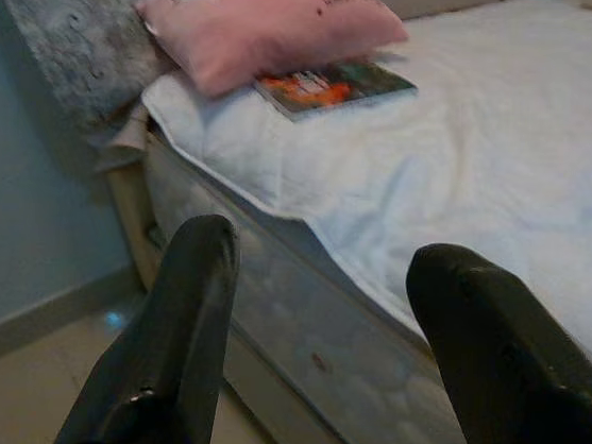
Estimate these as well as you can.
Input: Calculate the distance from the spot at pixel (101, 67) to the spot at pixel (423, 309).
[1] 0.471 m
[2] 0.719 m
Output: [2] 0.719 m
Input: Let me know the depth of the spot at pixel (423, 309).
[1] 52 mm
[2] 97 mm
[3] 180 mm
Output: [2] 97 mm
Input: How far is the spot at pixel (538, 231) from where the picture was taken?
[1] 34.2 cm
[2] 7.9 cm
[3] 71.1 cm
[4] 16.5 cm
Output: [1] 34.2 cm
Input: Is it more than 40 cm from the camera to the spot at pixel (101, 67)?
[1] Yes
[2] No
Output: [1] Yes
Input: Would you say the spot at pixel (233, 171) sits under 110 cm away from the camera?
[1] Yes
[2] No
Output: [1] Yes
